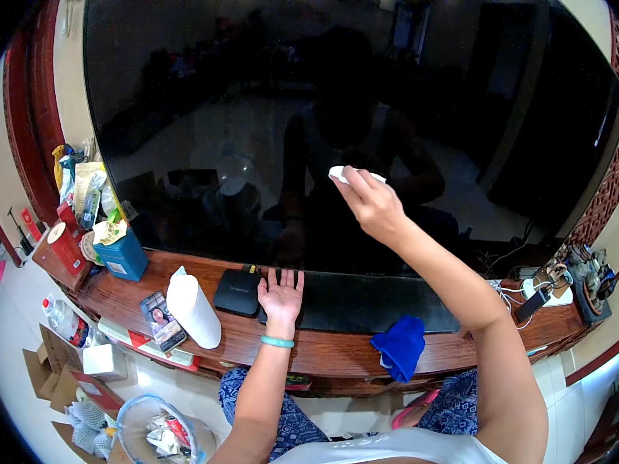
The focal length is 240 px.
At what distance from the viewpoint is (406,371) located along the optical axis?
16.21 inches

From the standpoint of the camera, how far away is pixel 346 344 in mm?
476

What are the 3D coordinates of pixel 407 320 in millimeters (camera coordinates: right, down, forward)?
(223, 206, 490)

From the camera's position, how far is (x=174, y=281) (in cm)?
36.8

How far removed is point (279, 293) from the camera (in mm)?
504

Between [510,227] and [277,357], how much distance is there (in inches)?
36.82

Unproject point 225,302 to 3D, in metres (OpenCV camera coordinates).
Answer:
(-0.199, 0.166, 0.523)

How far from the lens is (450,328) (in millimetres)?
489

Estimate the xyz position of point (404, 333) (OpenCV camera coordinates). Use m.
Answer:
(0.209, 0.226, 0.465)

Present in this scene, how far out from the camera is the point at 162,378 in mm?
691

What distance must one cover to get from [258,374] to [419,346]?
0.344 m

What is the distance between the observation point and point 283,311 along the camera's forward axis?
448 millimetres

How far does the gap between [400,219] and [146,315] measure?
0.598 m

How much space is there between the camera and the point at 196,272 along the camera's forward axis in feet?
1.941

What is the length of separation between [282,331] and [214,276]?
0.261 m

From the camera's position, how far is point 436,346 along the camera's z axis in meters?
0.467

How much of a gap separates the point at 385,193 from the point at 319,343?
351mm
